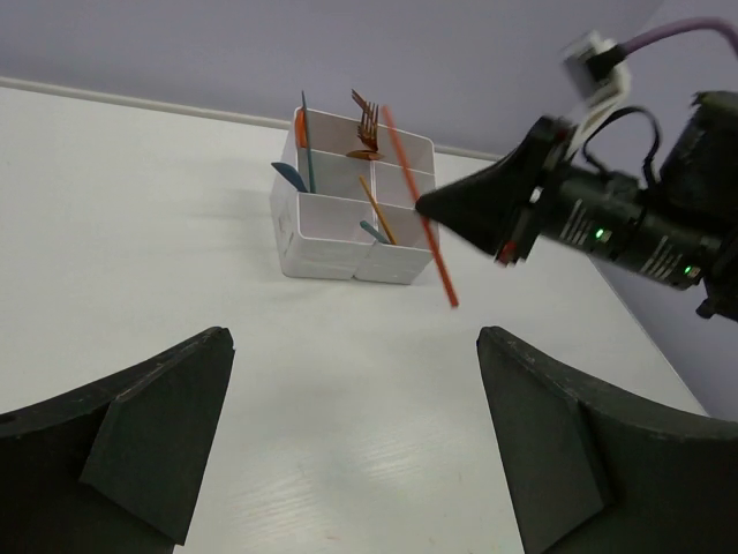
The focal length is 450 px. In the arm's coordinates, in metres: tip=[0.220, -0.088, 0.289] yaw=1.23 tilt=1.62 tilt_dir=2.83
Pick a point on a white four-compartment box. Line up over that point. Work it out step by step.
White four-compartment box: pixel (321, 239)
Spot straight below the gripper: (218, 534)
Gap right in the image ≈ 0.036 m
Gap up in the image ≈ 0.280 m
Image right, in the arm's axes = (cos(yaw), sin(yaw)) = (cos(1.23), sin(1.23)) = (0.334, 0.942)
Image up, in the arm's axes = (-sin(yaw), cos(yaw)) = (-0.942, 0.334)
Move = gap right × image right + gap up × image up = 0.036 × (0.334, 0.942) + 0.280 × (-0.942, 0.334) = (-0.252, 0.127) m
New position = tip + move = (0.220, -0.088) + (-0.252, 0.127) = (-0.032, 0.039) m
Length of the move = √((-0.252)² + 0.127²) = 0.282 m
Lined up already (within 0.02 m)? 0.282 ≥ 0.02, so no
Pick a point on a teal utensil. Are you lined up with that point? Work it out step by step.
Teal utensil: pixel (285, 170)
Spot straight below the gripper: (218, 534)
Gap right in the image ≈ -0.019 m (measured in the arm's xy plane; from this camera angle, the point appears right of the landing spot)
Gap up in the image ≈ 0.347 m
Image right, in the arm's axes = (cos(yaw), sin(yaw)) = (cos(1.23), sin(1.23)) = (0.334, 0.942)
Image up, in the arm's axes = (-sin(yaw), cos(yaw)) = (-0.942, 0.334)
Move = gap right × image right + gap up × image up = -0.019 × (0.334, 0.942) + 0.347 × (-0.942, 0.334) = (-0.333, 0.098) m
New position = tip + move = (0.220, -0.088) + (-0.333, 0.098) = (-0.113, 0.010) m
Length of the move = √((-0.333)² + 0.098²) = 0.347 m
Lined up (within 0.02 m)? 0.347 ≥ 0.02, so no
